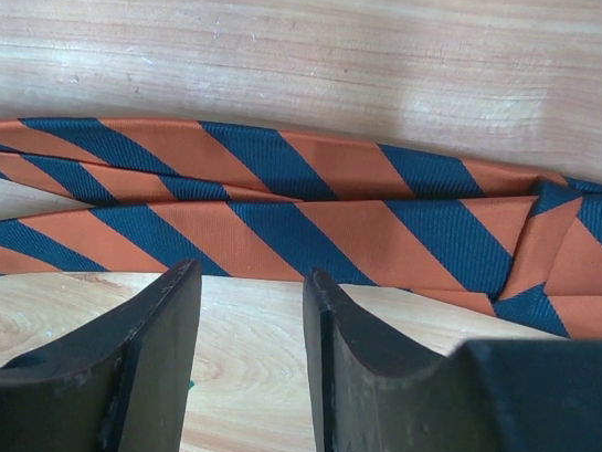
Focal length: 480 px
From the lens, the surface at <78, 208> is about 7.3 inches away.
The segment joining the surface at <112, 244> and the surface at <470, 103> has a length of 5.7 inches.
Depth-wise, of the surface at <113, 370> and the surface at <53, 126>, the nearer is the surface at <113, 370>.
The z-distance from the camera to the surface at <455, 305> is 7.4 inches.
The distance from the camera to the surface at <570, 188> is 6.3 inches.
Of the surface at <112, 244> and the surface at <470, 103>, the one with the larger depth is the surface at <112, 244>.
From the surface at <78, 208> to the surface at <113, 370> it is 5.3 inches.
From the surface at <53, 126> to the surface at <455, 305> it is 6.6 inches.
